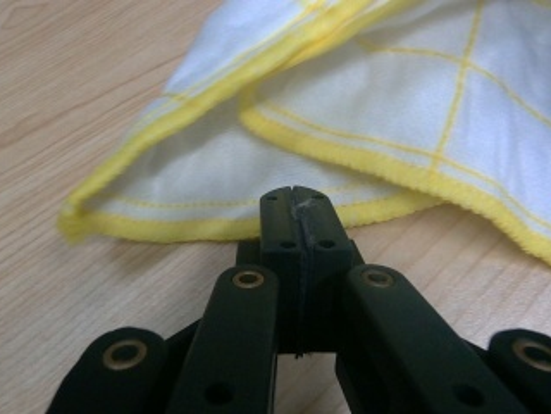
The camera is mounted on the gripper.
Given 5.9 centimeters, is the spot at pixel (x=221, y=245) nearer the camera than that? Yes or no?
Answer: no
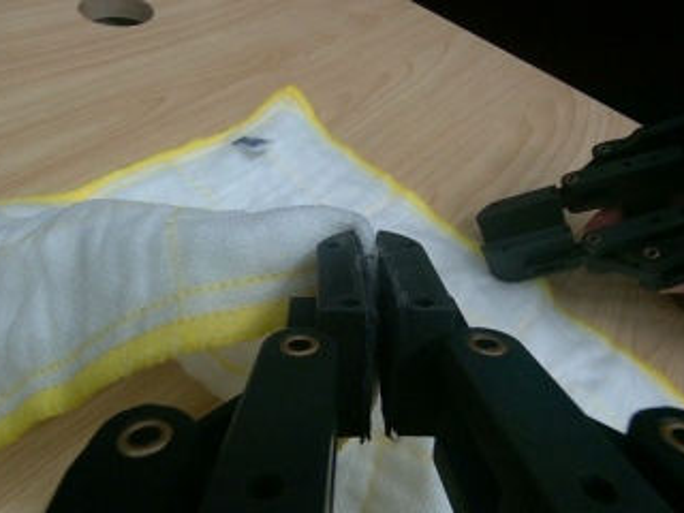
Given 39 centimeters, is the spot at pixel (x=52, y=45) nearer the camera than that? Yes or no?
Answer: yes
